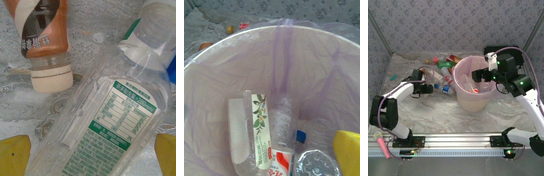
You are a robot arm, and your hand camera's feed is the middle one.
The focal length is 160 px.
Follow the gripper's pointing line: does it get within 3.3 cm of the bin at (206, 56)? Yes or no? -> No.
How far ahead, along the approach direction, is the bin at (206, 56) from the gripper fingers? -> Approximately 13.2 cm.
